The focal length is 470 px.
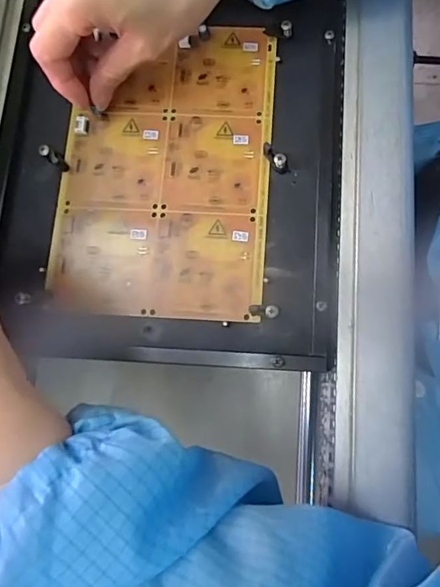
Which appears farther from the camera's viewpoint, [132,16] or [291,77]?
[291,77]

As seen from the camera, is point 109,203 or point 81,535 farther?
point 109,203

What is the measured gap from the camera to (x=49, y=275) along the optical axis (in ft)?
1.072

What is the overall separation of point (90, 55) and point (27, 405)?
0.232 m

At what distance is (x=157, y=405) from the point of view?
416 millimetres

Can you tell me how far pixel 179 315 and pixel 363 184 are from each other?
0.147 metres

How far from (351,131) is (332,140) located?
1.5 cm

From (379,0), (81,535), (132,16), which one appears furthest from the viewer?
(379,0)

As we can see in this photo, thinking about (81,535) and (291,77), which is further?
(291,77)

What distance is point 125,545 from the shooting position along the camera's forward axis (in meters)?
0.180

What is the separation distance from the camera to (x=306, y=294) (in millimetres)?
303

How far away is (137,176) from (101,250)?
0.056 metres

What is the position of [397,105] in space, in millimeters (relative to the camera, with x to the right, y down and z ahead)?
(122, -131, 296)

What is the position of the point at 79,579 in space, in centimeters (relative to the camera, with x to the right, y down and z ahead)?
(-4.4, 9.2, 17.6)

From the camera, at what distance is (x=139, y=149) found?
329 millimetres

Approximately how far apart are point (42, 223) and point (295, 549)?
0.250 m

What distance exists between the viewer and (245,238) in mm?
312

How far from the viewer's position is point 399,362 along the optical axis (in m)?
0.287

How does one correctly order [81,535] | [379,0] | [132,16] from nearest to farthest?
[81,535]
[132,16]
[379,0]

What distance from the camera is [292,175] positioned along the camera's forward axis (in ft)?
1.026

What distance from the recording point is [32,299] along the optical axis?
322 mm

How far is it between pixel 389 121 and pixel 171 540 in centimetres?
26.7

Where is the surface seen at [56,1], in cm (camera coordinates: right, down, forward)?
(-8.7, -16.1, 24.9)
